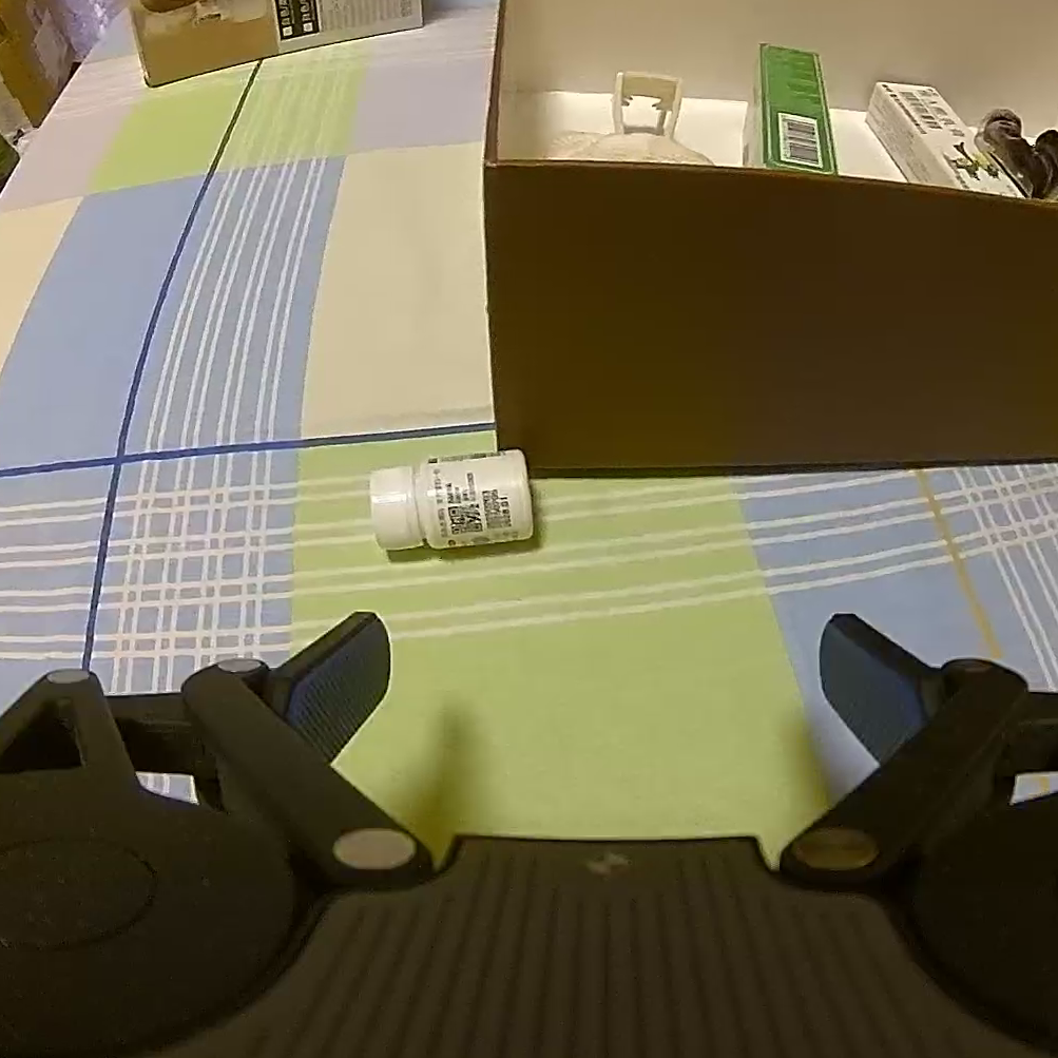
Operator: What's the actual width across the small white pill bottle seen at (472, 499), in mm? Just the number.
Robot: 26
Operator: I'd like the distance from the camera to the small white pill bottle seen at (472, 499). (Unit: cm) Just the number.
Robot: 22.6
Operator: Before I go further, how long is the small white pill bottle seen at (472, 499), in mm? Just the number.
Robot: 48
